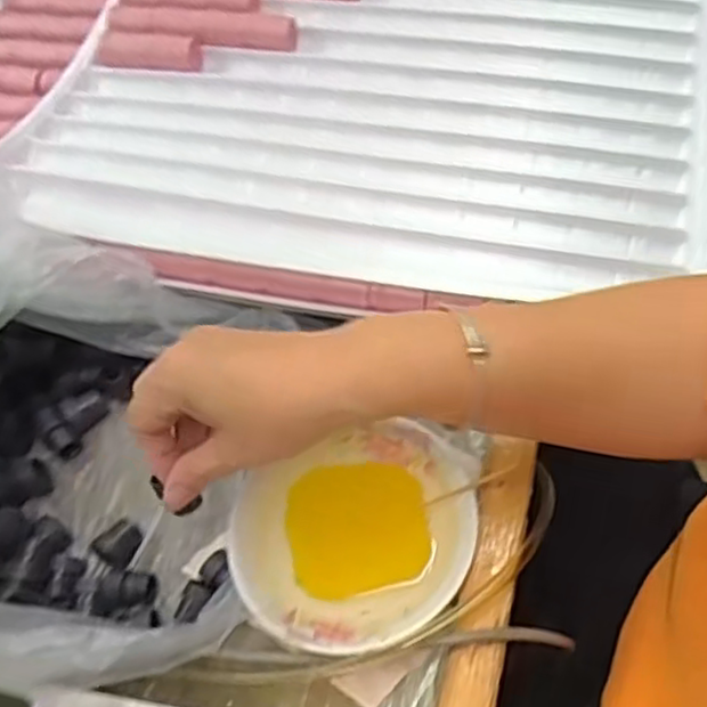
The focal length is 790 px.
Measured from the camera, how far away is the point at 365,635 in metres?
0.405

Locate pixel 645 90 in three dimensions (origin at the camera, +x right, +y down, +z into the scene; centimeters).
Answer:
(20.0, -17.8, 52.7)

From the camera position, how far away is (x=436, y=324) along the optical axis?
0.363 metres

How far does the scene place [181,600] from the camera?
44.2cm

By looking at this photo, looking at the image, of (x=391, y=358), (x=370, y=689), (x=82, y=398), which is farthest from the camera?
(x=82, y=398)

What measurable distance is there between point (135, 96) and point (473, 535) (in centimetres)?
38.0

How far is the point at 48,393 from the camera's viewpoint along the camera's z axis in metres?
0.524

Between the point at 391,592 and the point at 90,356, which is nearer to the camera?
the point at 391,592

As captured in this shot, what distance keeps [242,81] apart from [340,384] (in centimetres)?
30.7

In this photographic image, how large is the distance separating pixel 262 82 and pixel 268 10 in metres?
0.070

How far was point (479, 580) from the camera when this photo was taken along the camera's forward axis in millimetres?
406

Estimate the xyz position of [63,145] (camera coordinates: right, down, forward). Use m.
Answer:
(-0.183, -0.132, 0.546)

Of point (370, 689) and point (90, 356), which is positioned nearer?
point (370, 689)

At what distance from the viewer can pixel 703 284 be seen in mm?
369

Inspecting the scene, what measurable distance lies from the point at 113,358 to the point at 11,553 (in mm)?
129

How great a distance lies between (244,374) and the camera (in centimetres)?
35.3

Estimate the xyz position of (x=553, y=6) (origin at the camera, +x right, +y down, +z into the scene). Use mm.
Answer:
(147, -250, 575)

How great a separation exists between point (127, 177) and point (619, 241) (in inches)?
12.05

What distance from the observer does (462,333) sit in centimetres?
35.7

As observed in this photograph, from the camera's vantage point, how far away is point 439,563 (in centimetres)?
41.8

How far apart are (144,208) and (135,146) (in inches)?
2.31

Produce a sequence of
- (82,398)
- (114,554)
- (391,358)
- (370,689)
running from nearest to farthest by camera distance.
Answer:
1. (391,358)
2. (370,689)
3. (114,554)
4. (82,398)

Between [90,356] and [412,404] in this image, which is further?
[90,356]
